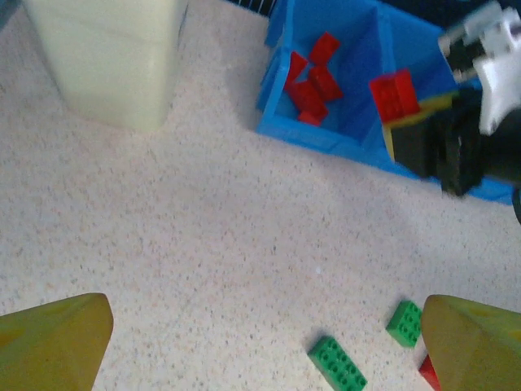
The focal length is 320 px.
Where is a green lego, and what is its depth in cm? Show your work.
Pixel: (337, 362)
Opposite edges: (324, 376), (349, 356)
Size in pixels = √((349 − 324)² + (376 − 356)²) = 32 px
Real size ≈ 3.5 cm
Distance = focal length × real size / size in pixels = 320 × 3.5 / 32 = 35.0 cm
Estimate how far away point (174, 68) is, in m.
0.343
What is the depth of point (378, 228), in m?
0.458
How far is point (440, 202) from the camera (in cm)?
51.7
